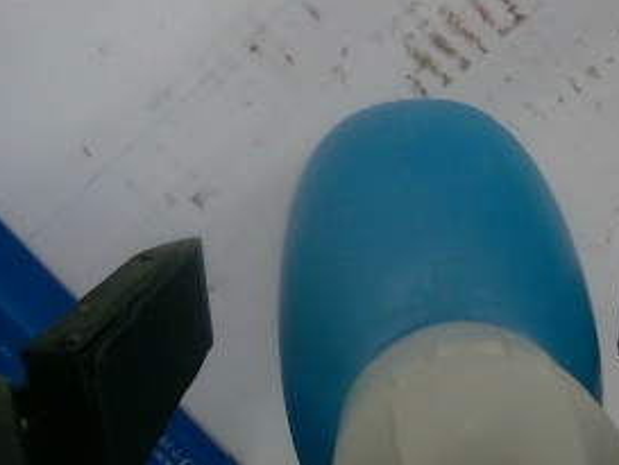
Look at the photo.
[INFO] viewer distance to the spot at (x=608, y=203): 8.7 inches
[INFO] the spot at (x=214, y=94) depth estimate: 9.3 inches
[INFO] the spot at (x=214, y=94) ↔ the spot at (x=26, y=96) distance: 3.5 inches
